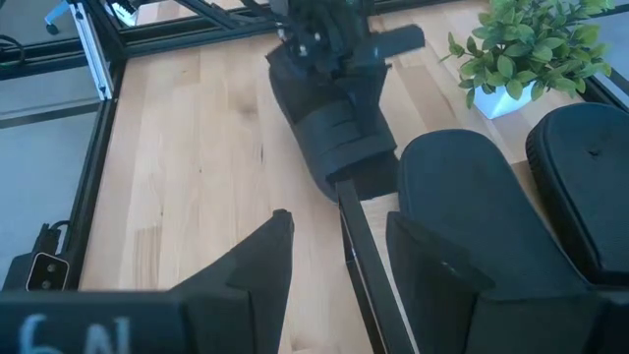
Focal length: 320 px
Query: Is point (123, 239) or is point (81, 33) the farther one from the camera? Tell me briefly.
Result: From the camera's viewpoint, the farther of point (123, 239) and point (81, 33) is point (81, 33).
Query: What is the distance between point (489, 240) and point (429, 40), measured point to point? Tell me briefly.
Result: Point (489, 240) and point (429, 40) are 48.4 centimeters apart.
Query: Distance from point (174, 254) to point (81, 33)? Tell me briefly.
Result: The estimated distance from point (174, 254) to point (81, 33) is 41.7 centimeters.
